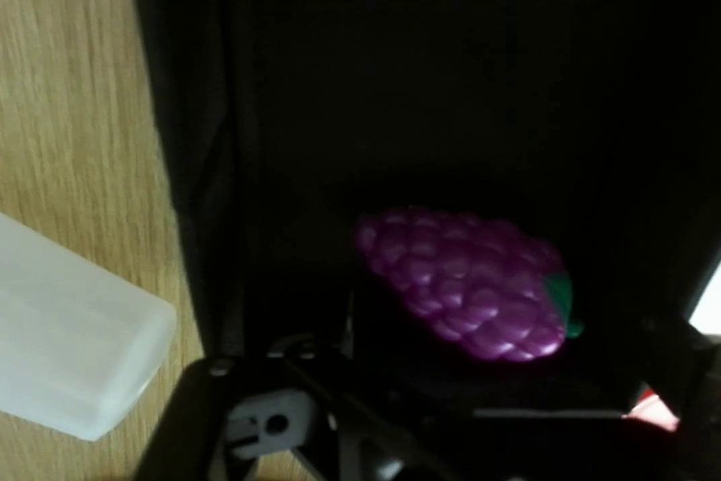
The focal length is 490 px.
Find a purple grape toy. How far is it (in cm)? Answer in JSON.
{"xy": [477, 276], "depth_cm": 15.3}
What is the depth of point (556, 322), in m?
0.156
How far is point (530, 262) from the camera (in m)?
0.158
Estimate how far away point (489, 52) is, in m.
0.157
